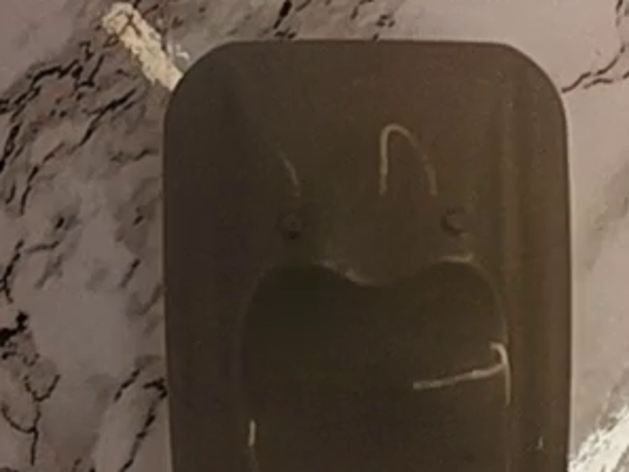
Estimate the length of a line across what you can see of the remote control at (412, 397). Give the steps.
True size ~ 4.7 cm
Edges: (170, 397), (568, 397)
Apparent size = 568 - 170 = 398 px
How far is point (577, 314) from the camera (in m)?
0.10
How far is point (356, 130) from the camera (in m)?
0.08
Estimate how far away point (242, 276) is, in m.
0.08
